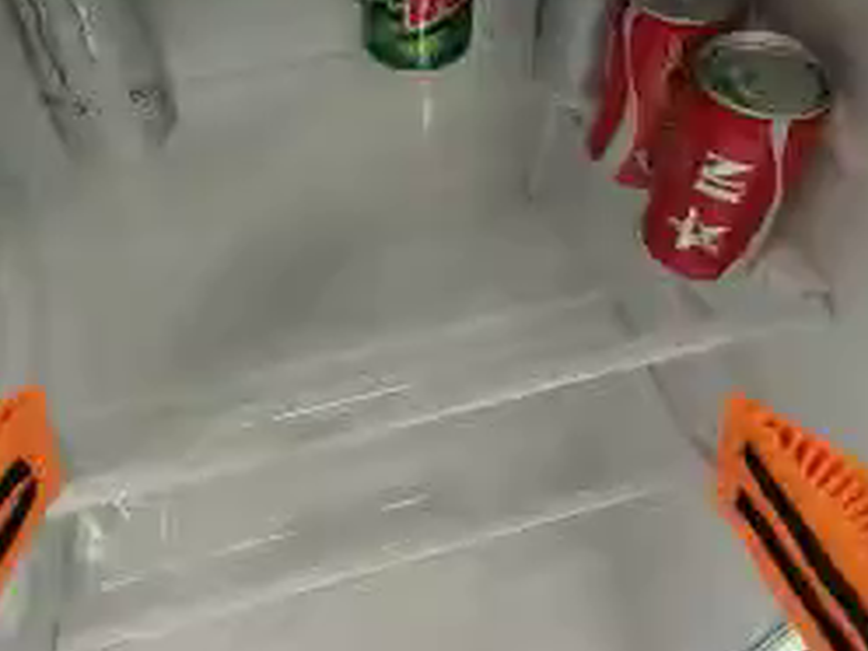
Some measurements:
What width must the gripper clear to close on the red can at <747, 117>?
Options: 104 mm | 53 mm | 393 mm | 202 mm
53 mm
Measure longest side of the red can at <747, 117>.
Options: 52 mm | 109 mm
109 mm
